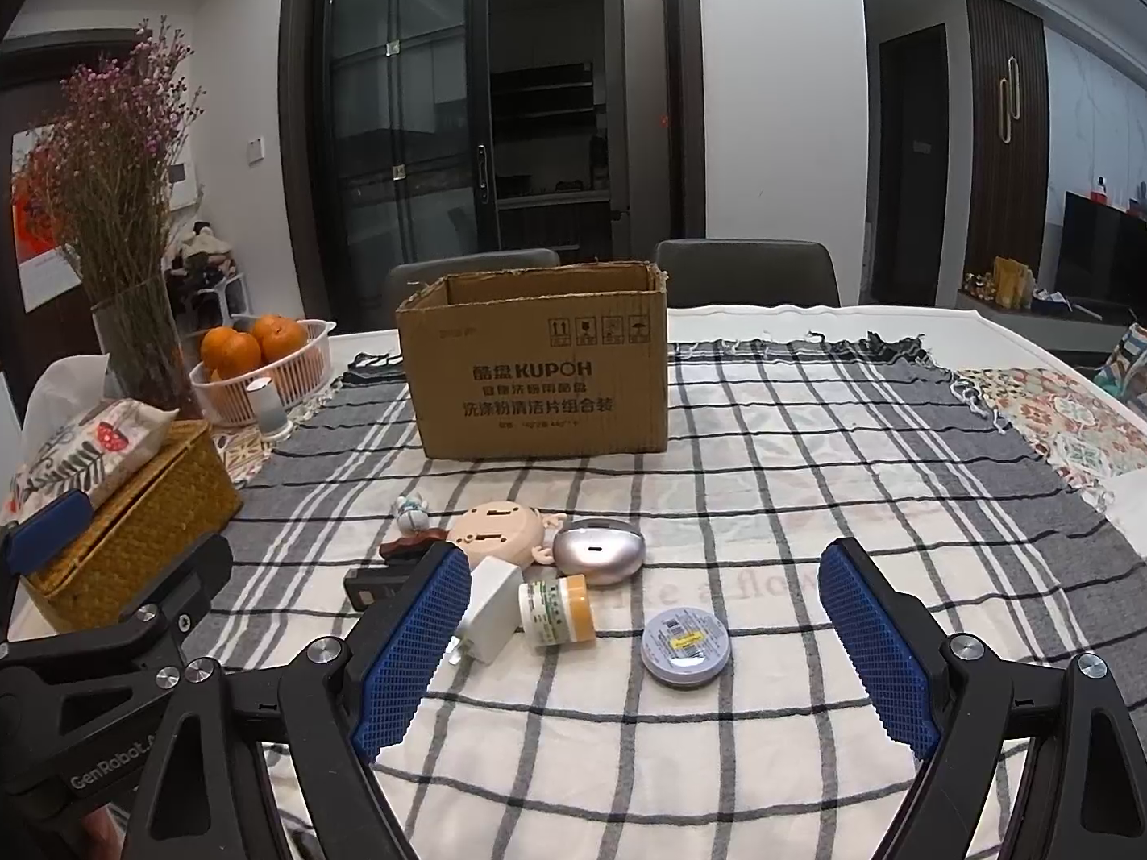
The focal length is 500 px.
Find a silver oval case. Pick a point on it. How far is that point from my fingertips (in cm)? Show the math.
Where the fingertips would meet: pixel (646, 547), depth ≈ 12.9 cm
Silver oval case: pixel (600, 550), depth ≈ 31.1 cm
Ahead = object depth - fingertip depth = 31.1 - 12.9 = 18.2 cm
Right of the fingertips ≈ -2.9 cm
Down from the fingertips ≈ 5.4 cm
Straight-line distance = √(ahead² + right² + down²) = √(18.2² + (-2.9)² + 5.4²) = 19.2 cm
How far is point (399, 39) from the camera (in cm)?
126.4
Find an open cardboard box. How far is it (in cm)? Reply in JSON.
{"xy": [543, 371], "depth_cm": 40.8}
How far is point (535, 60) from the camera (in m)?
2.897
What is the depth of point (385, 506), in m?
0.391
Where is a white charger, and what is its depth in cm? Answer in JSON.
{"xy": [491, 608], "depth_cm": 25.5}
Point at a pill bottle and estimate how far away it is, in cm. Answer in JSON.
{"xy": [556, 612], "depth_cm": 25.7}
